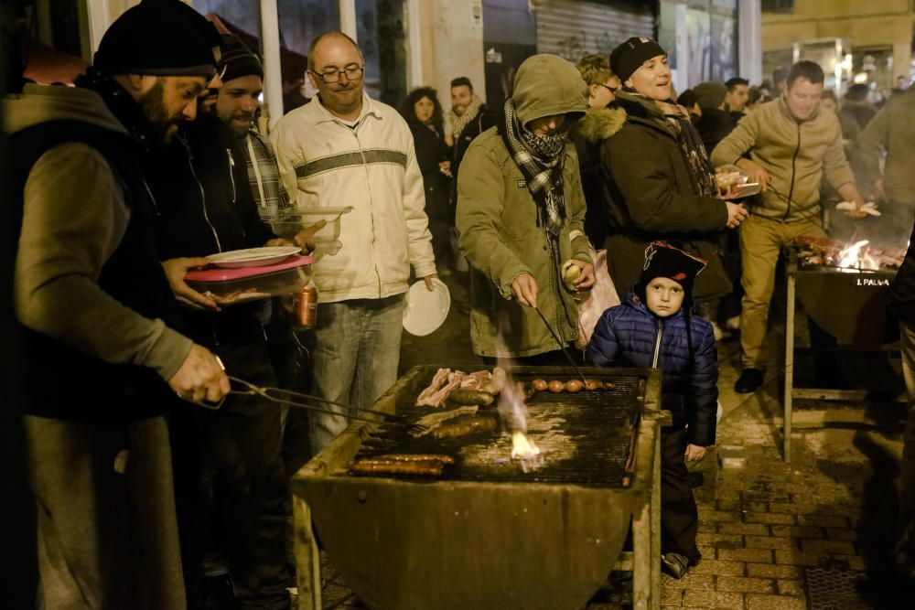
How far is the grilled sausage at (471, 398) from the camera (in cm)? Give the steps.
Opposite edges: (448, 397), (495, 399)
True span ~ 18.7 cm
Span in the image = sqrt((495 - 448)**2 + (399 - 397)**2) = 47 px
Focal length ~ 940 px
Depth = focal length * true span / span in the image = 940 * 18.7 / 47 = 374.0 cm
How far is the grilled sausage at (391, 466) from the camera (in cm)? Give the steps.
Opposite edges: (351, 466), (444, 469)
True span ~ 29.6 cm
Span in the image = sqrt((444 - 351)**2 + (469 - 466)**2) = 93 px
Depth = focal length * true span / span in the image = 940 * 29.6 / 93 = 299.2 cm
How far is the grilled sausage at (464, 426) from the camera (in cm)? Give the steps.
Opposite edges: (430, 432), (497, 419)
True span ~ 25.1 cm
Span in the image = sqrt((497 - 430)**2 + (432 - 419)**2) = 68 px
Depth = focal length * true span / span in the image = 940 * 25.1 / 68 = 347.0 cm
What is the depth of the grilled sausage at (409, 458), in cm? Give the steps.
Opposite edges: (375, 455), (454, 460)
True span ~ 25.4 cm
Span in the image = sqrt((454 - 375)**2 + (460 - 455)**2) = 79 px
Depth = focal length * true span / span in the image = 940 * 25.4 / 79 = 302.2 cm
